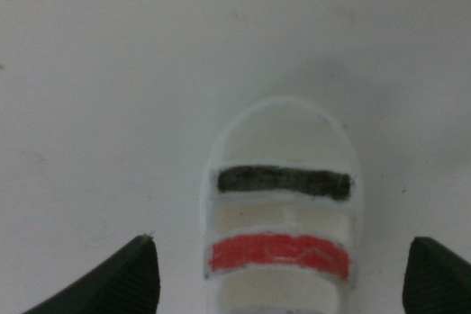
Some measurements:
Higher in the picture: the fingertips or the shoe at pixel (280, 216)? The shoe at pixel (280, 216).
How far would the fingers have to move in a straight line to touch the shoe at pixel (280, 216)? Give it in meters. Approximately 0.02 meters.
